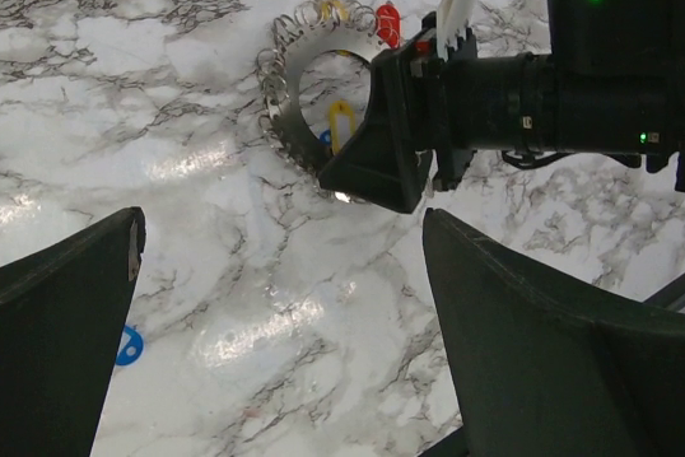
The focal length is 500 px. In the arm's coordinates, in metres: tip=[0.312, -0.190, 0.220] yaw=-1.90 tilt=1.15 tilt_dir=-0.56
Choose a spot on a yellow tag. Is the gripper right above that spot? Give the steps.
Yellow tag: at (340, 113)
Going straight down, the gripper lands at: (149, 246)
Error right in the picture ~ 0.144 m
Error up in the picture ~ 0.110 m
Picture right, in the arm's axes = (cos(yaw), sin(yaw)) = (cos(-1.90), sin(-1.90)) = (-0.323, -0.946)
Picture up, in the arm's axes = (-sin(yaw), cos(yaw)) = (0.946, -0.323)
Move = error right * picture right + error up * picture up = 0.144 * (-0.323, -0.946) + 0.110 * (0.946, -0.323) = (0.058, -0.172) m
Goal = tip + move = (0.312, -0.190) + (0.058, -0.172) = (0.370, -0.362) m
Length of the move = sqrt(0.058**2 + (-0.172)**2) = 0.182 m
Lined up (within 0.02 m)? 0.182 >= 0.02, so no
